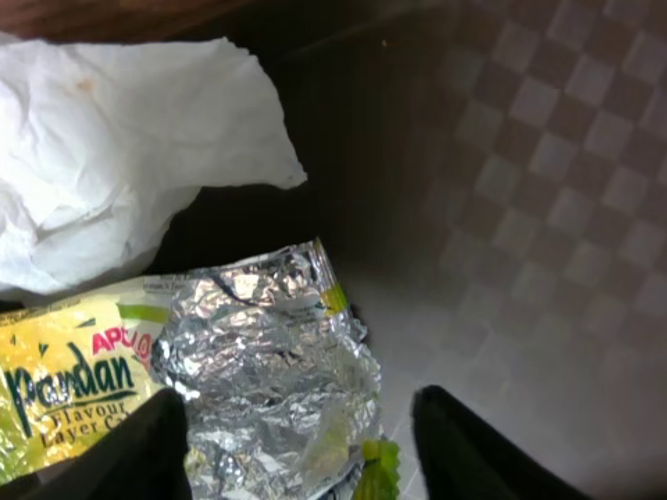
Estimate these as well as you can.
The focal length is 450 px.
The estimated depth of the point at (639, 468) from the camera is 15.4 cm.
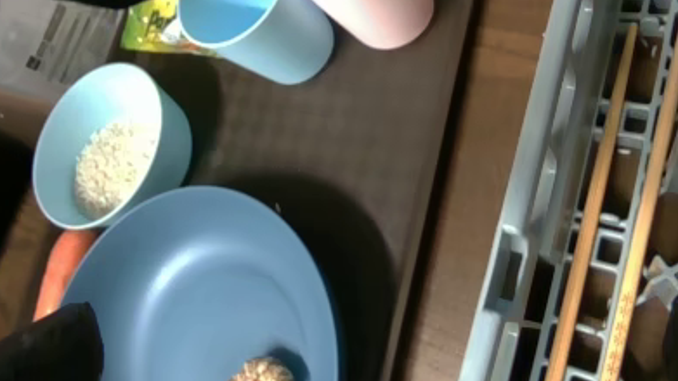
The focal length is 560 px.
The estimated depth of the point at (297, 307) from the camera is 34.1 cm.
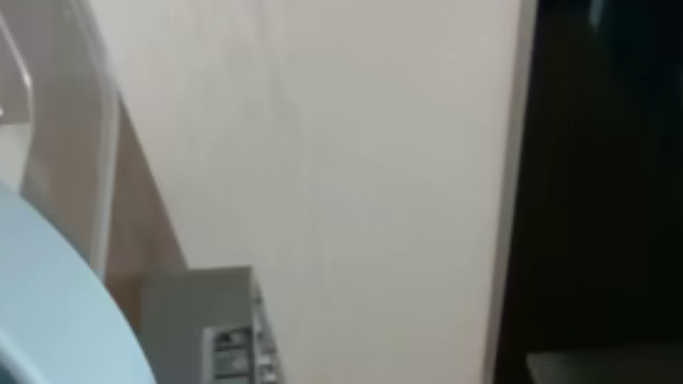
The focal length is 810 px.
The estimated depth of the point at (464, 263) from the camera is 100.5 cm.
